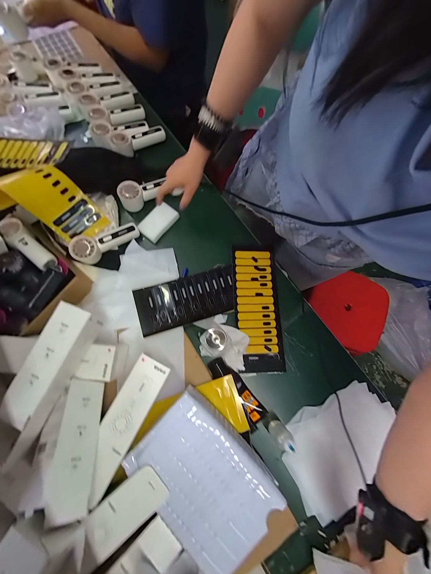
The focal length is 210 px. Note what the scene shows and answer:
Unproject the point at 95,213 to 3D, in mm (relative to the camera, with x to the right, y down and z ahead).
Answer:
(-292, -178, 523)

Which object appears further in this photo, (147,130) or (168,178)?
(147,130)

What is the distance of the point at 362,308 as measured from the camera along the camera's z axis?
759mm

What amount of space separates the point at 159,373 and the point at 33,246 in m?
0.39

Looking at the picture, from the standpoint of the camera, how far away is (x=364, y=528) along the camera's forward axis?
293 mm

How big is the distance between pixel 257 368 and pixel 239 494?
0.21m

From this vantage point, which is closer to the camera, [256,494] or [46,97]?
[256,494]

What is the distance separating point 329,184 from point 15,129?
75.4 cm

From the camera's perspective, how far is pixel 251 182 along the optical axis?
2.024 ft

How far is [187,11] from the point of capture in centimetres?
66.3

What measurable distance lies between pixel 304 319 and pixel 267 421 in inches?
9.56

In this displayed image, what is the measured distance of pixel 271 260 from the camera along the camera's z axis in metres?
0.56

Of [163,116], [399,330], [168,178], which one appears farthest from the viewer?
[399,330]

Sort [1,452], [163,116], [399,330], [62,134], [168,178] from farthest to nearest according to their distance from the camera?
[399,330]
[163,116]
[62,134]
[168,178]
[1,452]

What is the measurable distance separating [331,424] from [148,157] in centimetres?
82.9

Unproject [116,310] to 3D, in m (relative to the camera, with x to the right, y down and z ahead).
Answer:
(-0.223, 0.054, 0.483)

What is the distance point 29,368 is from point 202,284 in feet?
1.14

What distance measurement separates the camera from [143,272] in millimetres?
520

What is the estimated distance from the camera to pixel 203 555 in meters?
0.32

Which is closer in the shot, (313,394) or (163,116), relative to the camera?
(313,394)

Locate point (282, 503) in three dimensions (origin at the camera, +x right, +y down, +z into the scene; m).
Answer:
(0.108, 0.348, 0.342)

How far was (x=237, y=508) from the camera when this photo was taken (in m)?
0.34

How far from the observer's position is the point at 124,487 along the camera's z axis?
342 mm
